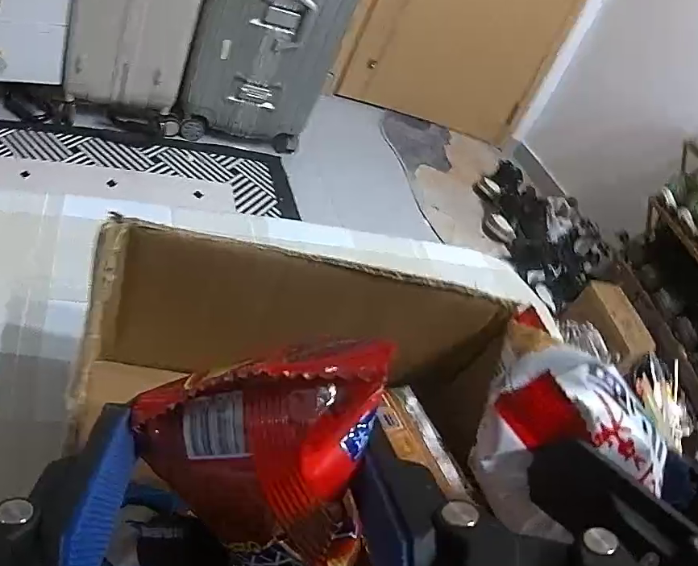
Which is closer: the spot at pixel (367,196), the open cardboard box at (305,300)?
It looks like the open cardboard box at (305,300) is nearer.
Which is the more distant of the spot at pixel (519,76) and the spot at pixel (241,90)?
The more distant is the spot at pixel (519,76).
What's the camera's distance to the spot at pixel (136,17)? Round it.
Close to 103 centimeters.
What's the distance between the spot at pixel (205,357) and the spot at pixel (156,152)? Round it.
They're about 116 centimeters apart.
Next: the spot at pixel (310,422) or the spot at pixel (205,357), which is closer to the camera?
It's the spot at pixel (310,422).
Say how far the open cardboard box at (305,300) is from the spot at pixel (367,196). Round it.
roughly 137 centimeters
